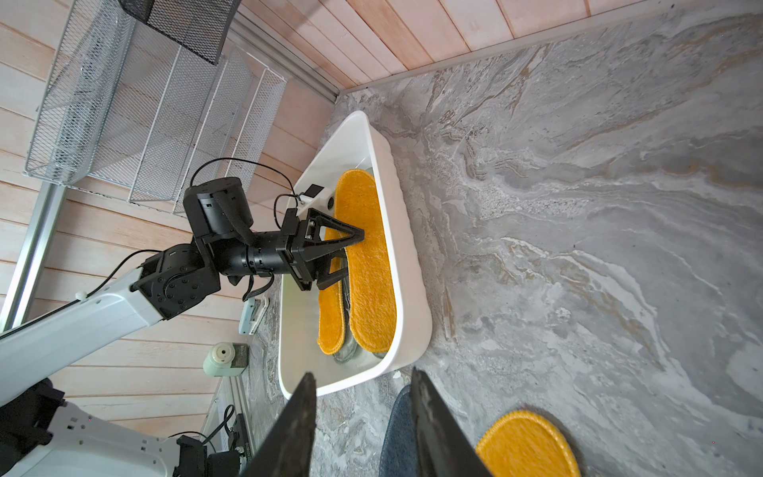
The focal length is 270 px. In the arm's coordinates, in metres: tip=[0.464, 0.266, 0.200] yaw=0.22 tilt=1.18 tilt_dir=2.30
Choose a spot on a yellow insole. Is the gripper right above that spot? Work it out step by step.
Yellow insole: pixel (523, 448)
Spot straight below the gripper: (550, 386)
Offset right in the image: about -0.027 m
Offset up in the image: about -0.038 m
Image right, in the arm's axes = (cos(yaw), sin(yaw)) = (cos(0.22), sin(0.22)) = (0.976, 0.218)
Image up, in the arm's axes = (-sin(yaw), cos(yaw)) = (-0.218, 0.976)
Move = offset right * image right + offset up * image up = -0.027 * (0.976, 0.218) + (-0.038) * (-0.218, 0.976) = (-0.018, -0.043) m
New position = tip + move = (0.464, 0.266) + (-0.018, -0.043) = (0.446, 0.223) m
Distance to move = sqrt((-0.018)^2 + (-0.043)^2) = 0.047 m
Lined up (within 0.02 m)? 0.047 >= 0.02, so no
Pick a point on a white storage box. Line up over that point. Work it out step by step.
White storage box: pixel (356, 148)
Spot straight below the gripper: (550, 386)
Offset right in the image: about -0.187 m
Offset up in the image: about 0.330 m
Image right, in the arm's axes = (cos(yaw), sin(yaw)) = (cos(0.22), sin(0.22)) = (0.976, 0.218)
Image up, in the arm's axes = (-sin(yaw), cos(yaw)) = (-0.218, 0.976)
Move = offset right * image right + offset up * image up = -0.187 * (0.976, 0.218) + 0.330 * (-0.218, 0.976) = (-0.254, 0.281) m
New position = tip + move = (0.464, 0.266) + (-0.254, 0.281) = (0.210, 0.547) m
Distance to move = sqrt((-0.254)^2 + 0.281^2) = 0.379 m
Lined up already (within 0.02 m)? 0.379 >= 0.02, so no
